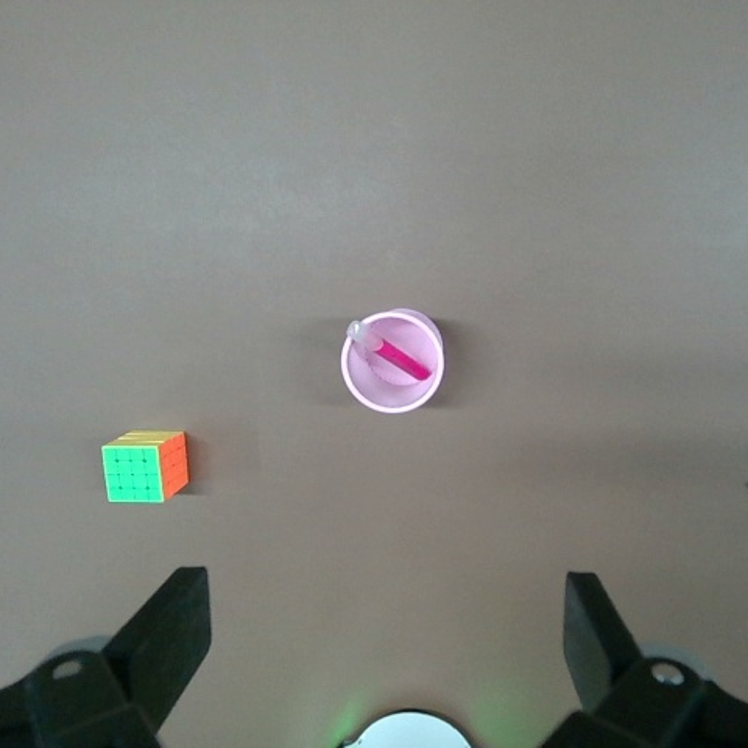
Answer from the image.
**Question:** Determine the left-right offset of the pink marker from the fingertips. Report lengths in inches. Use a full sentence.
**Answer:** The arm's lateral step to align the jaws with the pink marker is 1.8 inches to the left.

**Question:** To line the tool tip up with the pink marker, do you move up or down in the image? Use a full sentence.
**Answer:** To point straight at the pink marker, the robot's hand shifts in its camera picture up.

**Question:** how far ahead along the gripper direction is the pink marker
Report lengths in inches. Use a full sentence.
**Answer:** The axial distance from the jaws to the pink marker is 14.3 inches.

